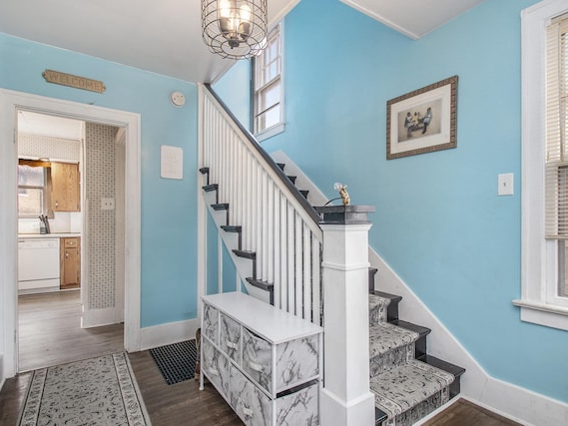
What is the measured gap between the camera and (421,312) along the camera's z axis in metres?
2.16

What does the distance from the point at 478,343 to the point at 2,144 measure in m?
3.54

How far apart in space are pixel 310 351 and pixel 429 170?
1455 millimetres

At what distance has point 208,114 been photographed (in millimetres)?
3144

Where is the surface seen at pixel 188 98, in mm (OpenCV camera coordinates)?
(-973, -1168, 3167)

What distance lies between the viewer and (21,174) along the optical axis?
18.5 ft

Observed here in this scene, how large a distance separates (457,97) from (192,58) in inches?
84.4

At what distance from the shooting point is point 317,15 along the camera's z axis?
315 centimetres

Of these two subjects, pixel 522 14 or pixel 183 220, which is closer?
pixel 522 14

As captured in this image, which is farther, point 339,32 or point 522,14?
point 339,32

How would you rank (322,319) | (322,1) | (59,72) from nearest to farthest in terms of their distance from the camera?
(322,319)
(59,72)
(322,1)

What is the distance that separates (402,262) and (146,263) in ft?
7.42

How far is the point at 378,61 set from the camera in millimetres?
2490

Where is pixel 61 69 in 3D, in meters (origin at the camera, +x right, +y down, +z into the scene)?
(-1.81, -1.17, 2.56)

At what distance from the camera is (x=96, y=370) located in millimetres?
2428

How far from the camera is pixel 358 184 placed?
8.80 feet

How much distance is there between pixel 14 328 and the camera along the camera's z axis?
2.36 meters

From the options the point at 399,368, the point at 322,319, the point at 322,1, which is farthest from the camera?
the point at 322,1

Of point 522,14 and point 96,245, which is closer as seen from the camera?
point 522,14

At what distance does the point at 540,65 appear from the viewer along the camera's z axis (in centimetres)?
162

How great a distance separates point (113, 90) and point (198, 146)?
87 centimetres

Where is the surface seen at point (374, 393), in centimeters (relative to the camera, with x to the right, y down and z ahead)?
(50, 100, 169)

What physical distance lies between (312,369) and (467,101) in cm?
185
